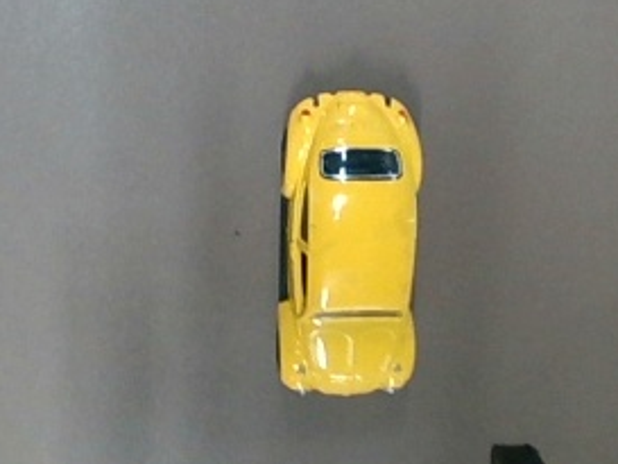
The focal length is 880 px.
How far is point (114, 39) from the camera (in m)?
0.30
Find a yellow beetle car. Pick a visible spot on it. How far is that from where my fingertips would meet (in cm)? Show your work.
Where the fingertips would meet: at (235, 458), depth ≈ 16.4 cm
Yellow beetle car: at (349, 141), depth ≈ 29.3 cm
Ahead = object depth - fingertip depth = 29.3 - 16.4 = 12.9 cm
Right of the fingertips ≈ 3.0 cm
Down from the fingertips ≈ -5.9 cm
Distance = sqrt(ahead^2 + right^2 + down^2) = sqrt(12.9^2 + 3.0^2 + (-5.9)^2) = 14.5 cm
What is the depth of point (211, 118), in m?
0.31
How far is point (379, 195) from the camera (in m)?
0.29
